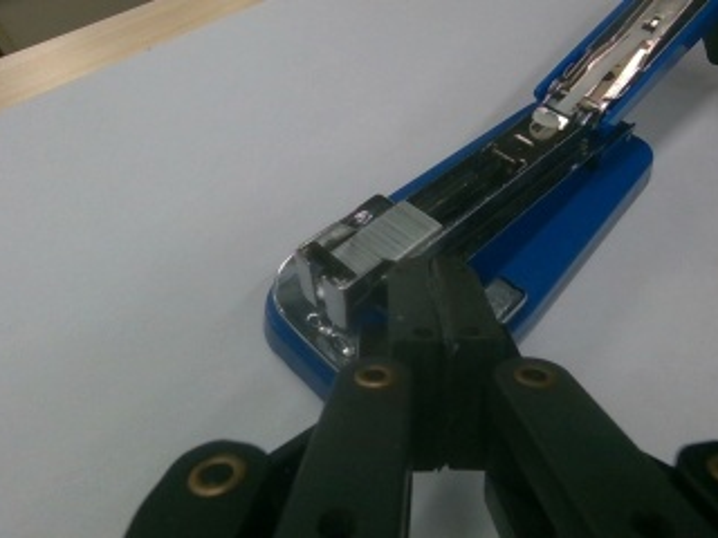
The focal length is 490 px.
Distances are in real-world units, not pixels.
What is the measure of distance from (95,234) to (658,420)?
17.1 centimetres

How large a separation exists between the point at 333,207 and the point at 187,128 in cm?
7.5

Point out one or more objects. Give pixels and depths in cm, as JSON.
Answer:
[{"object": "metal staple block", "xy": [391, 238], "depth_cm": 9.2}]

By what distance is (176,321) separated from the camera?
139 mm

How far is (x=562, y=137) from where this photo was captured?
13.2 centimetres

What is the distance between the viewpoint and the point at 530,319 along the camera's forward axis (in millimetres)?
126

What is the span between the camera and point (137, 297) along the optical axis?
0.14 meters

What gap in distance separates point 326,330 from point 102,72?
0.19 m

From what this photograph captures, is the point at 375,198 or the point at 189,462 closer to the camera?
the point at 189,462

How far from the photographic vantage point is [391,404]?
0.211ft

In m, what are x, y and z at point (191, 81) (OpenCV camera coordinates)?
(-0.073, -0.082, 0.215)

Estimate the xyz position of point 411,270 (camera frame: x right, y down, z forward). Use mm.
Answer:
(10, 0, 89)

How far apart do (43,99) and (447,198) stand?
0.19m

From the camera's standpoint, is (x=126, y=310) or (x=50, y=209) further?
(x=50, y=209)

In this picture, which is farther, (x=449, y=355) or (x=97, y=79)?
(x=97, y=79)

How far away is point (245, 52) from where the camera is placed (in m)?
0.23

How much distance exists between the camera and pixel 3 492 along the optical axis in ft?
0.37

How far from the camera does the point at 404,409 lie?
6.4cm
